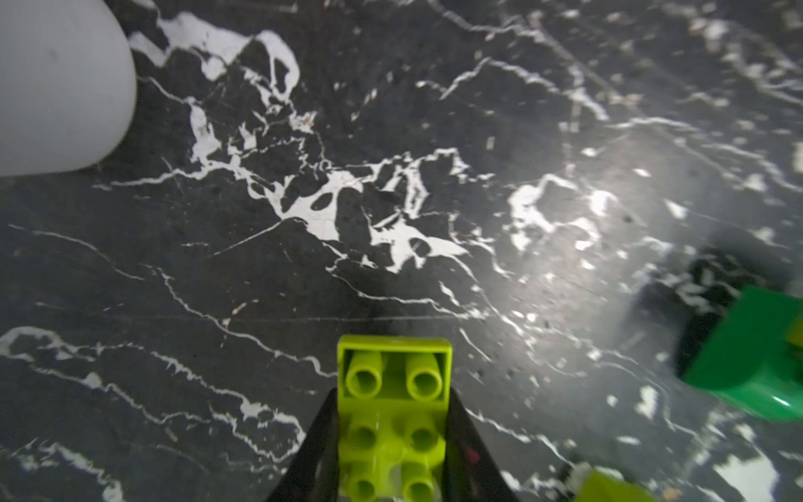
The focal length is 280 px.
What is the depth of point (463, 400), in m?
0.127
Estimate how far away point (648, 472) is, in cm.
13.6
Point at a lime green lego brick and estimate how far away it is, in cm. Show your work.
Position in the image: (394, 373)
Edges: (339, 418), (445, 418)
Size in the image = 445 - 339 = 106 px
Actual size: about 3.0 cm
Distance = focal length * actual size / size in the image = 280 * 3.0 / 106 = 7.9 cm
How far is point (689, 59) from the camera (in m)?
0.105
